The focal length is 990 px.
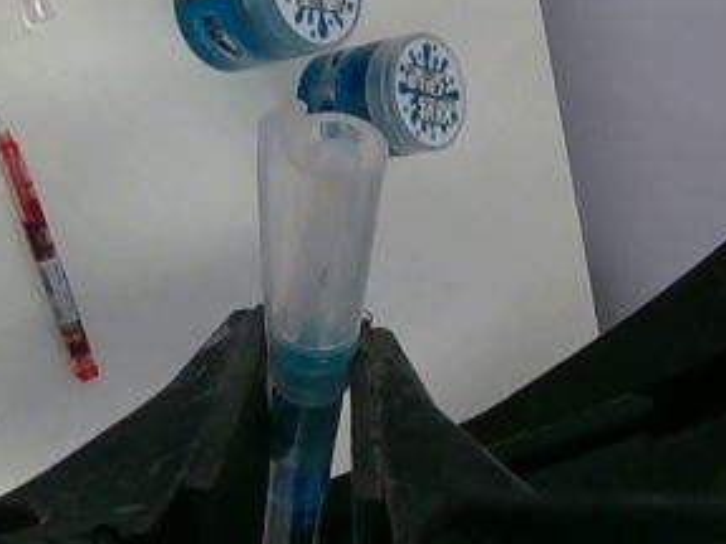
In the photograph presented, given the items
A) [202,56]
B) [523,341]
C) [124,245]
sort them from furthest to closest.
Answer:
[523,341]
[202,56]
[124,245]

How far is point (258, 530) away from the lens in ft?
0.410

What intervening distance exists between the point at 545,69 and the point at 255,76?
291 millimetres

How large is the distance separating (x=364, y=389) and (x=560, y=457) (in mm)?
62

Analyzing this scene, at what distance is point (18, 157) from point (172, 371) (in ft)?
0.422

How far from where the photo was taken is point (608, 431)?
0.160 m

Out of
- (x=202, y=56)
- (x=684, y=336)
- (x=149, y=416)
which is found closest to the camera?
(x=149, y=416)

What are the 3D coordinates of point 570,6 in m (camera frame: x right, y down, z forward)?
(0.163, -0.208, 0.768)

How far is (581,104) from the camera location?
78.8cm

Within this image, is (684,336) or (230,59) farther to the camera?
(230,59)

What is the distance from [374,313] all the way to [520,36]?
255 millimetres

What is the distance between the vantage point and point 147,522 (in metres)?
0.073

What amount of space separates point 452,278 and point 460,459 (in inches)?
22.07

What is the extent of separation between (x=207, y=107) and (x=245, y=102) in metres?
0.026

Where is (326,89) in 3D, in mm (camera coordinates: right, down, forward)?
(-20, -99, 535)

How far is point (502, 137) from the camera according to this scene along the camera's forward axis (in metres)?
0.697

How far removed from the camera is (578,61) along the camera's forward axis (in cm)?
77.8

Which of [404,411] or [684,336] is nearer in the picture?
[404,411]

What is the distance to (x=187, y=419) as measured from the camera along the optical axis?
0.101m

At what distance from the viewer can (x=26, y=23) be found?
0.429m

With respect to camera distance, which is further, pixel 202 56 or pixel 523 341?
pixel 523 341

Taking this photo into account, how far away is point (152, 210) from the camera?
0.478m

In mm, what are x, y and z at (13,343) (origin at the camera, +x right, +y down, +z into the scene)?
(-150, 31, 424)
